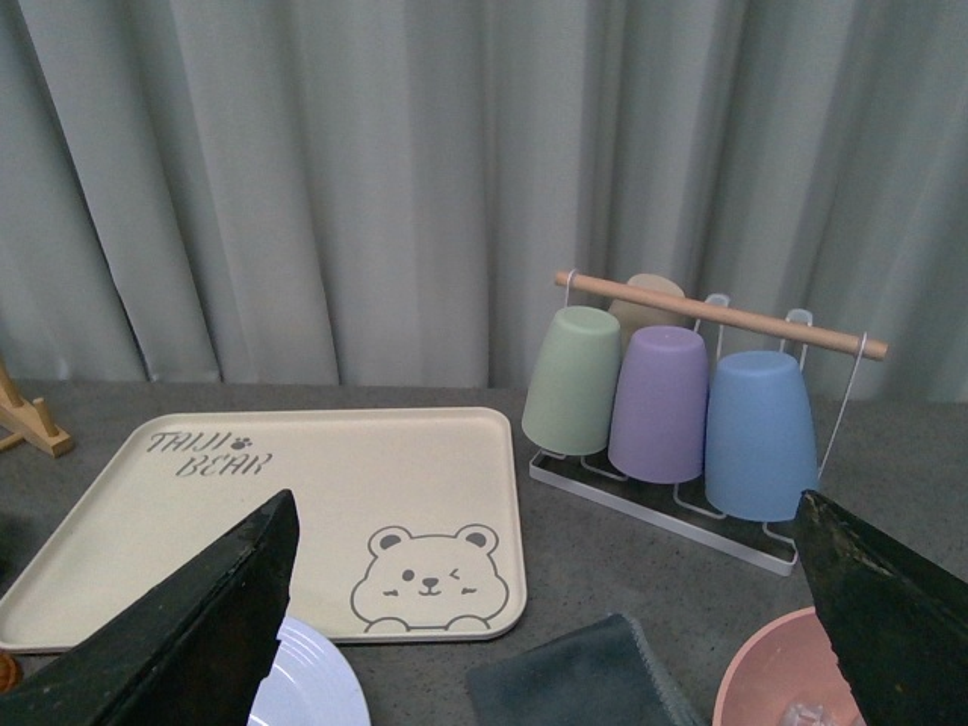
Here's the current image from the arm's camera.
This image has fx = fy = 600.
From fingertips to the plate at column 310, row 688, what's the distance? Round it. Reply in plain English.
=> It measures 13 inches.
